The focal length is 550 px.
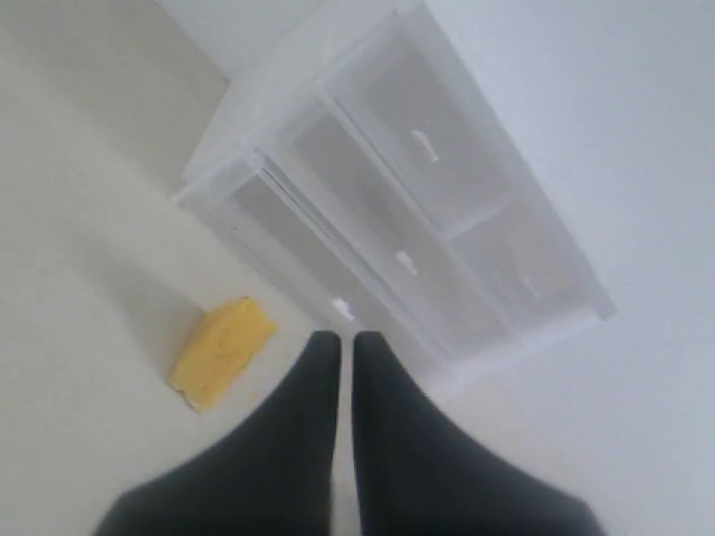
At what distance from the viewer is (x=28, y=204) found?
0.332 m

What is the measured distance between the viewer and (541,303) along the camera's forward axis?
520mm

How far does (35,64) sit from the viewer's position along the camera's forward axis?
39.8cm

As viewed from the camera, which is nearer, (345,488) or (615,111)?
(345,488)

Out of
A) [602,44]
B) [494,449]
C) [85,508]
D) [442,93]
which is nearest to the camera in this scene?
[85,508]

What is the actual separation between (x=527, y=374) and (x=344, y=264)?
571mm

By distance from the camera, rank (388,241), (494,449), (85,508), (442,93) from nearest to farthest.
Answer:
(85,508), (442,93), (388,241), (494,449)

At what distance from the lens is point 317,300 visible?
0.525 metres

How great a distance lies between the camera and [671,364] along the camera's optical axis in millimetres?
906

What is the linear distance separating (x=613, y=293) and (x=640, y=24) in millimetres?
389

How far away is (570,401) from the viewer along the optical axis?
0.975 metres

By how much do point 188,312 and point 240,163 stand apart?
4.82 inches

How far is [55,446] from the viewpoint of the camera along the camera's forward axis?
274 mm

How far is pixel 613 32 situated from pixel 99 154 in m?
0.533

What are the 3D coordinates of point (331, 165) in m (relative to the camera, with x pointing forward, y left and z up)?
(0.445, 0.020, 0.063)

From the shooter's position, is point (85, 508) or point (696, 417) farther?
point (696, 417)

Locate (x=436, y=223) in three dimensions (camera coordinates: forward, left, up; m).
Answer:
(0.471, -0.069, 0.017)

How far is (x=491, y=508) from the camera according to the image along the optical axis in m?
0.054

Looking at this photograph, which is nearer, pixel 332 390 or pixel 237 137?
pixel 332 390

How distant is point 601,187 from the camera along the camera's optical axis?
714 mm

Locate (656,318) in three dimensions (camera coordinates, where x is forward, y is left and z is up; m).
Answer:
(0.848, -0.458, -0.115)

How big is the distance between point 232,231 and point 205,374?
0.156 meters

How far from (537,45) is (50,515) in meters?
0.604
